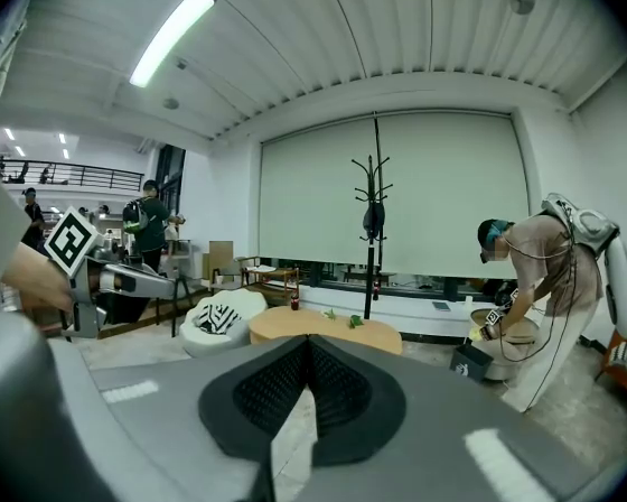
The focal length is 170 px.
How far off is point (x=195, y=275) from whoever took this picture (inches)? The depth is 106.4 in.
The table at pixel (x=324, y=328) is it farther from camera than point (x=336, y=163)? No.
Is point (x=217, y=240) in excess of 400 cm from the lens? No.
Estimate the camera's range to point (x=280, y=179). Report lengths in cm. Approximately 225.5 cm.
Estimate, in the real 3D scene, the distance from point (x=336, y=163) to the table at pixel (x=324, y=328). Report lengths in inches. It comes to 70.8 in.
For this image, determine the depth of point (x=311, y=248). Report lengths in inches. Somewhere near 83.2 in.
